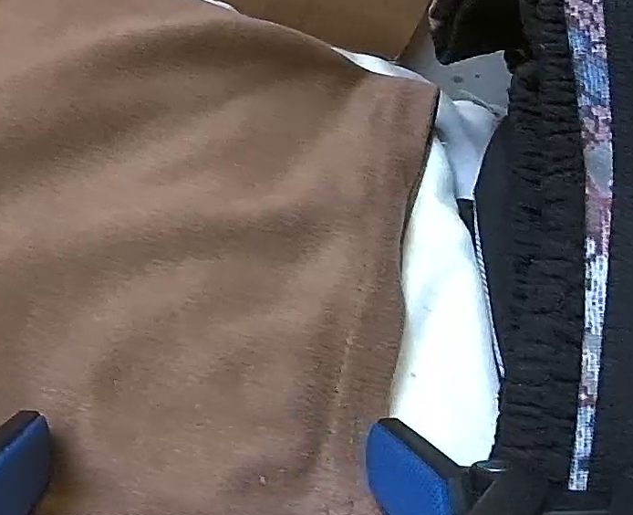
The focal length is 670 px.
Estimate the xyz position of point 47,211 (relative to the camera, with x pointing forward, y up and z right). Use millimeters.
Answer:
(187, 13, -77)

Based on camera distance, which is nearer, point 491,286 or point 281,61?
point 491,286

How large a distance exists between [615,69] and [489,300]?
9.3cm

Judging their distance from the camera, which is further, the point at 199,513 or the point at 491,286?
the point at 491,286

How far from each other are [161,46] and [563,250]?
0.515 ft

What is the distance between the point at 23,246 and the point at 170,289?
0.043m

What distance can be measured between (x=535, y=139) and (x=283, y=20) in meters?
0.186

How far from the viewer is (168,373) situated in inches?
6.85

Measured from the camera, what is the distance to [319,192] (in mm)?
226

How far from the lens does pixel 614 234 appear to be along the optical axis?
138mm

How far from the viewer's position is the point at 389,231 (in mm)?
229

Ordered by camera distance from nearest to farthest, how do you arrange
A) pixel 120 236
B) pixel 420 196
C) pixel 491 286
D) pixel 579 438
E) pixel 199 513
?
1. pixel 579 438
2. pixel 199 513
3. pixel 120 236
4. pixel 491 286
5. pixel 420 196

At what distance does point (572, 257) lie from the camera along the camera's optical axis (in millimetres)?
150

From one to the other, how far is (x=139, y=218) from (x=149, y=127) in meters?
0.038

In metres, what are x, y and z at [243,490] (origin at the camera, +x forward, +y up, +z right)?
(0.160, -0.057, -0.017)

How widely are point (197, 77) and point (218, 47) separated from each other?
0.053 feet

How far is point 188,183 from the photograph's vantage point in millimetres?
210

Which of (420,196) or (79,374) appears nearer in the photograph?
(79,374)

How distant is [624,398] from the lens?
12.3cm

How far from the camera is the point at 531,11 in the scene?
0.561ft

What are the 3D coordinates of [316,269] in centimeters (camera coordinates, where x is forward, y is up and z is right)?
(20.9, -0.4, 0.0)

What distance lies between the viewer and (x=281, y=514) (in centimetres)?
15.9

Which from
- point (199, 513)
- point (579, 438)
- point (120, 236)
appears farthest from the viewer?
point (120, 236)
